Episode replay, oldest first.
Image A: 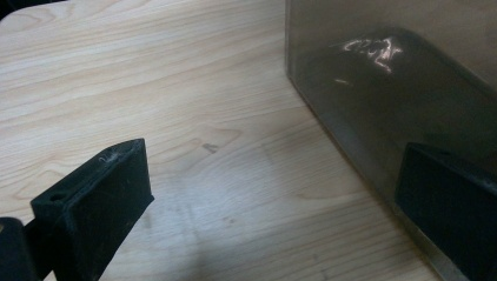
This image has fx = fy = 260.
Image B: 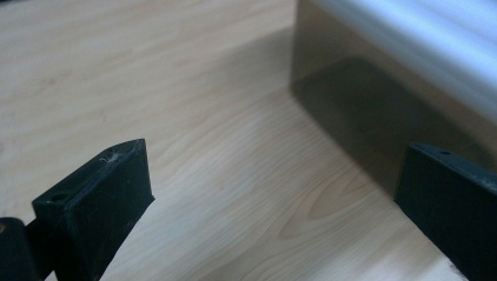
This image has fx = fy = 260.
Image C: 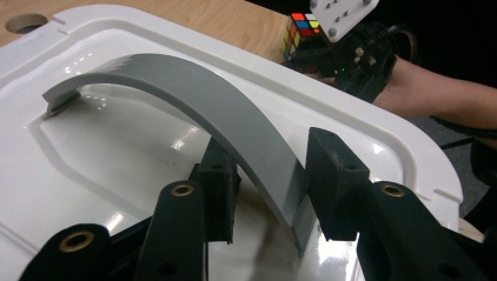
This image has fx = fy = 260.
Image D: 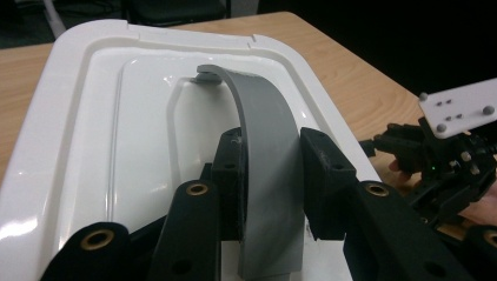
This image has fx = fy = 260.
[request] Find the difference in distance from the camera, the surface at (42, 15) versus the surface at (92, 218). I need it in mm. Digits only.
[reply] 1488
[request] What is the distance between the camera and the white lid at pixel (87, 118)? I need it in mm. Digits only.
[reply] 118
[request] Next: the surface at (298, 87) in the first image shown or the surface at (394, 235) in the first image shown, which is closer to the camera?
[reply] surface at (394, 235) in the first image shown
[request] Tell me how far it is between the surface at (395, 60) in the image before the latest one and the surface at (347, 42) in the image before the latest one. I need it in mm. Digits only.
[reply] 50
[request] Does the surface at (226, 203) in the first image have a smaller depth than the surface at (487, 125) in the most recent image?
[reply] yes
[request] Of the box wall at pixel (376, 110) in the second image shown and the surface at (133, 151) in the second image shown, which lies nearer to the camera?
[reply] surface at (133, 151) in the second image shown
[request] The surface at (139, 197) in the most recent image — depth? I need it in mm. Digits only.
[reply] 101
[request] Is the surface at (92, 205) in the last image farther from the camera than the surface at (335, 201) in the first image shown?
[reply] no
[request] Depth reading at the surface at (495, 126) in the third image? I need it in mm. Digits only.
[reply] 281
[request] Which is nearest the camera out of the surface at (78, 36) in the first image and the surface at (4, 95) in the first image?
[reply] surface at (4, 95) in the first image
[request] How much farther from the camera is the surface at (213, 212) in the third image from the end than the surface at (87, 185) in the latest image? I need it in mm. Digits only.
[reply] 114
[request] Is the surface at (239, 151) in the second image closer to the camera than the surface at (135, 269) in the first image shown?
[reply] no
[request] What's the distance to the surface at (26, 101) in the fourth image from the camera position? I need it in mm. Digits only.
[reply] 321
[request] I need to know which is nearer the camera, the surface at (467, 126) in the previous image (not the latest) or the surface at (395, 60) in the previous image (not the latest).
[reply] surface at (395, 60) in the previous image (not the latest)
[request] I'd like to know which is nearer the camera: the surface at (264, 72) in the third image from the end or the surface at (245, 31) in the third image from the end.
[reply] surface at (264, 72) in the third image from the end
